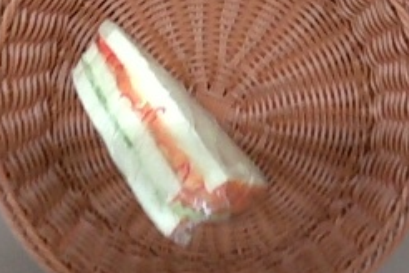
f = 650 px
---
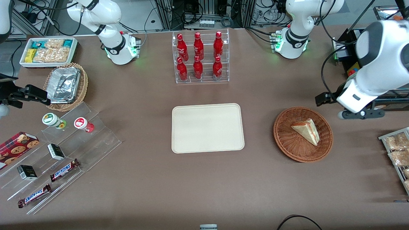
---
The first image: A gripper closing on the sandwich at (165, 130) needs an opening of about 2 inches.
